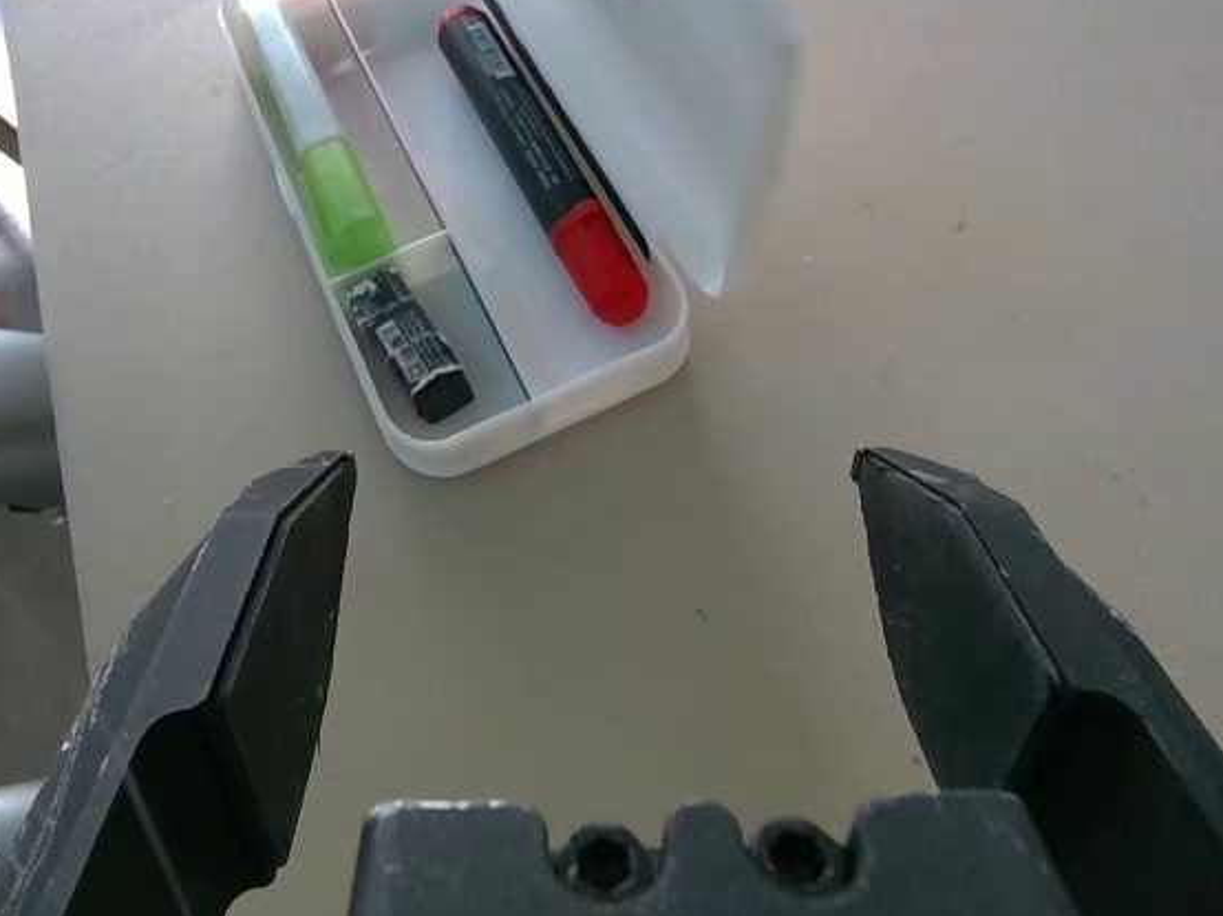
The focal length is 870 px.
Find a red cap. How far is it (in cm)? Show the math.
Location: (599, 261)
Edge pixels: (570, 213), (632, 319)
Size in the image = sqrt((632 - 570)^2 + (319 - 213)^2) = 123 px
Actual size ≈ 3.5 cm
Distance from the camera = focal length * actual size / size in the image = 870 * 3.5 / 123 = 24.8 cm
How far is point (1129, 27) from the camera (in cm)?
26.7
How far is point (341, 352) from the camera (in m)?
0.251
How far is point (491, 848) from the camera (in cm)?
5.8
